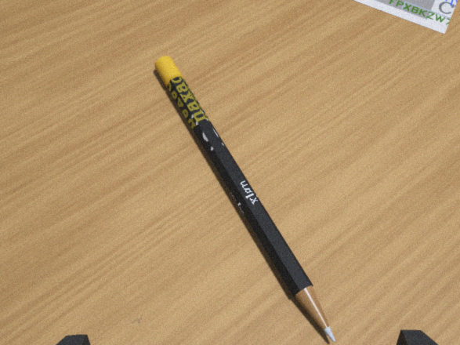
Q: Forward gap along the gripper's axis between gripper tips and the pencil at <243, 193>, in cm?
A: 6.1
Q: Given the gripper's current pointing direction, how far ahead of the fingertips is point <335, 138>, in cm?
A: 9.0
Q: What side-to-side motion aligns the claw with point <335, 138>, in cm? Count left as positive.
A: -3.5
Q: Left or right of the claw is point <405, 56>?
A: right
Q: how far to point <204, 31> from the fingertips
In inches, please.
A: 5.5
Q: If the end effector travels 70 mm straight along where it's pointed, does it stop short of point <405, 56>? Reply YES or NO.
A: YES
